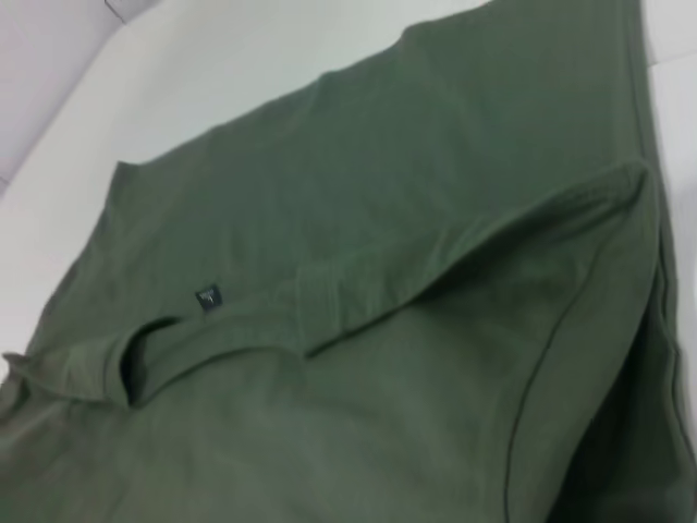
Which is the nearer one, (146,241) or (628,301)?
(628,301)

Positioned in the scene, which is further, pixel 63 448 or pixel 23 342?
pixel 23 342

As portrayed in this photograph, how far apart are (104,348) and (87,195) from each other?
12.58 inches

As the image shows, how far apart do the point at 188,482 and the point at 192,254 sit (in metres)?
0.204

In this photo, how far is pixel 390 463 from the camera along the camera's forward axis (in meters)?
0.286

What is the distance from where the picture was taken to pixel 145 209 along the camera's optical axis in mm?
618

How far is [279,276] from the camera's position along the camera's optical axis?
425mm

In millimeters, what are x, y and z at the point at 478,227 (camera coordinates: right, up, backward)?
(64, 19, -340)

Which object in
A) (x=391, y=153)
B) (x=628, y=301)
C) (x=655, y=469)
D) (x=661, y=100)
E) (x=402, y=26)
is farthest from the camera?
(x=402, y=26)

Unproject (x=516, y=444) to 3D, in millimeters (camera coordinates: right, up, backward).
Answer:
(63, -70, -259)

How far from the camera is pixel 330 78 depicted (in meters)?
0.559

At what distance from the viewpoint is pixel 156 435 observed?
39.8 cm

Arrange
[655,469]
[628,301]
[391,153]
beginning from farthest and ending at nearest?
[391,153]
[628,301]
[655,469]

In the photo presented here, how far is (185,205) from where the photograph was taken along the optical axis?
57.4 cm

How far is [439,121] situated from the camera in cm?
42.9

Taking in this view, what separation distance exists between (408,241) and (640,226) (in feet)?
0.401

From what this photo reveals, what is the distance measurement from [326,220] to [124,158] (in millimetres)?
405

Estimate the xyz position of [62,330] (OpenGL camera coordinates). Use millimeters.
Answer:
(-247, -57, -564)

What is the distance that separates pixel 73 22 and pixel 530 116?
0.970 meters

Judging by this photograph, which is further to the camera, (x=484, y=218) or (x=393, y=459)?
(x=484, y=218)

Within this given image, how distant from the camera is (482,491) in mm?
256

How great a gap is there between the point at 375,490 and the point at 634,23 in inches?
11.63

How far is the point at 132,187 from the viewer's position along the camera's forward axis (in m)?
0.668
